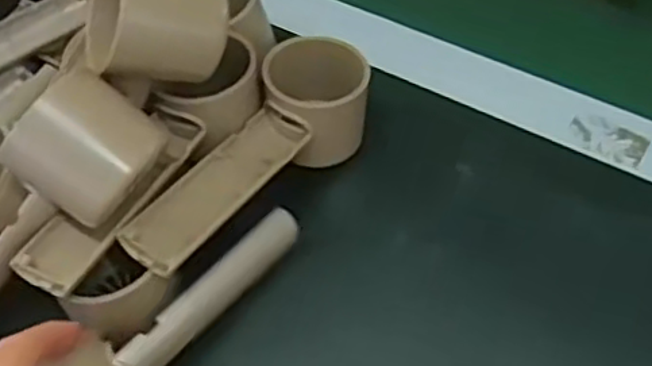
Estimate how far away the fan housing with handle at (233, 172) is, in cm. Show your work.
Endpoints: (351, 44), (158, 275)
Physical span ~ 15.8 cm
Apparent span = sqrt((351 - 158)**2 + (275 - 44)**2) = 301 px
Focal length ~ 770 px
Distance from the camera = focal length * physical span / apparent span = 770 * 15.8 / 301 = 40.4 cm
